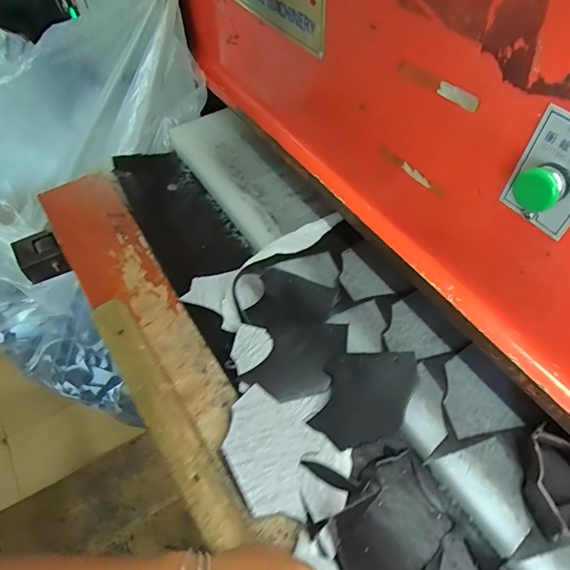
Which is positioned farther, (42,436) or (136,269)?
(42,436)

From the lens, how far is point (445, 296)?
46.6 centimetres

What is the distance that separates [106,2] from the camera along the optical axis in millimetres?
1053

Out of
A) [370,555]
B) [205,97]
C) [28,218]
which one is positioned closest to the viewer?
[370,555]

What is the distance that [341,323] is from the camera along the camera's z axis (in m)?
0.52

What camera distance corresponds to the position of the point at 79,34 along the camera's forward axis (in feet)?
2.20

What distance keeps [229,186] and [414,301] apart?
348 millimetres

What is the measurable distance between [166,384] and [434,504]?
1.028 feet

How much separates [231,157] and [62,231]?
364 mm

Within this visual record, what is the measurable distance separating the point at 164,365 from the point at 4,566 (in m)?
0.25

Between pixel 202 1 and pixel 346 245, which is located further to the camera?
pixel 202 1

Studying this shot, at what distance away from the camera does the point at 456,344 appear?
49.9cm

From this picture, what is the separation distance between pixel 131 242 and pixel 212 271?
129 millimetres

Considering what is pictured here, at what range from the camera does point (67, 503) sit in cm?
116.7

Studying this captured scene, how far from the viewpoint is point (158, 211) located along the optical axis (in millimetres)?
701

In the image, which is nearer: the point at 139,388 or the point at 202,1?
the point at 139,388

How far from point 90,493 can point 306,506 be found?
3.400 ft

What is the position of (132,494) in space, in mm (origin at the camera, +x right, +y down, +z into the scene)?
(-446, 614, 1221)

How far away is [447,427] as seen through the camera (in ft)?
1.46

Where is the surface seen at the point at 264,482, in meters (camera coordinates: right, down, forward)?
(-0.020, 0.198, 0.417)

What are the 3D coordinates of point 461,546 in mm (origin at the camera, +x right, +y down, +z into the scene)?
(175, 260, 412)

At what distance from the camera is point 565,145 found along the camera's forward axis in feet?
1.00

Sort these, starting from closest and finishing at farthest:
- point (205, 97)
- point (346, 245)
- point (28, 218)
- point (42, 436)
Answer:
1. point (346, 245)
2. point (205, 97)
3. point (28, 218)
4. point (42, 436)
